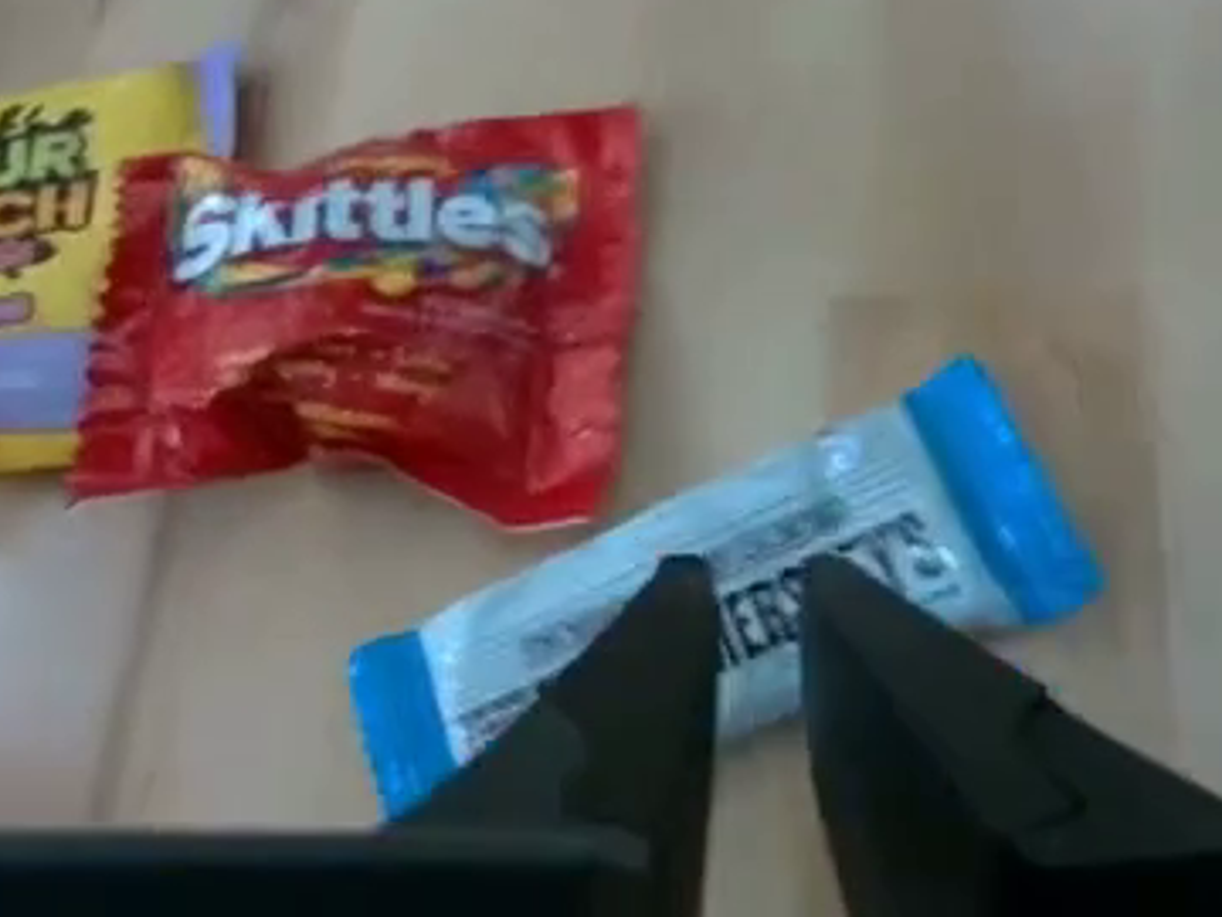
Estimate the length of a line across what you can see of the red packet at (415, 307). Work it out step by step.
Physical size ≈ 7.7 cm
Edges: (108, 287), (630, 321)
Size in pixels = √((630 − 108)² + (321 − 287)²) = 523 px
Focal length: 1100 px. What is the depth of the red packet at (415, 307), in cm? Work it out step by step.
Depth = focal length × physical size ÷ size in pixels = 1100 × 7.7 ÷ 523 = 16.2 cm
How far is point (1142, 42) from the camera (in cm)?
15.8
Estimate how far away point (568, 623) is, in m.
0.14
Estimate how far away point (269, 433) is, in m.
0.15
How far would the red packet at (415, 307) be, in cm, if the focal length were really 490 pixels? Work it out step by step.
Depth = focal length × physical size ÷ size in pixels = 490 × 7.7 ÷ 523 = 7.2 cm
